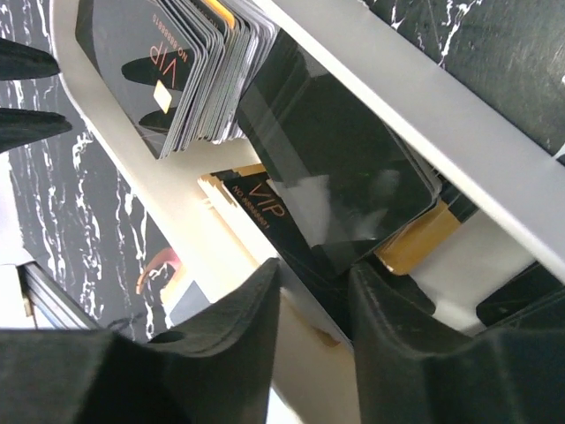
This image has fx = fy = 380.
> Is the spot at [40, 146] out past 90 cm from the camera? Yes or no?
No
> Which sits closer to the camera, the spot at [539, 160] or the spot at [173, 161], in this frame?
spot at [539, 160]
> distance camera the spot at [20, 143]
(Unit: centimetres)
18
